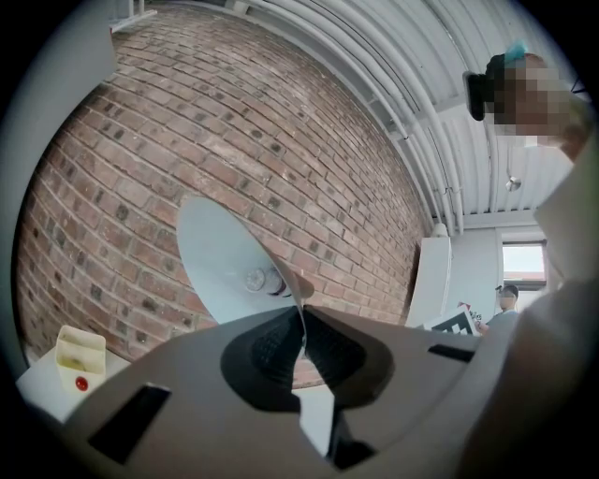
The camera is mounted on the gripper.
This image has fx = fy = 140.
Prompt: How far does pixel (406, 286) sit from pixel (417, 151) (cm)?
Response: 125.2 centimeters

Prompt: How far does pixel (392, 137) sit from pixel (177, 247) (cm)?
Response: 166.9 centimeters

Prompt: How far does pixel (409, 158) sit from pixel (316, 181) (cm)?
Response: 134.7 centimeters

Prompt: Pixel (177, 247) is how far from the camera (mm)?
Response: 281 millimeters

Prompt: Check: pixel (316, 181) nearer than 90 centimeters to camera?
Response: yep

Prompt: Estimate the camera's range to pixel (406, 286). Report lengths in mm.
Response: 1013 millimeters

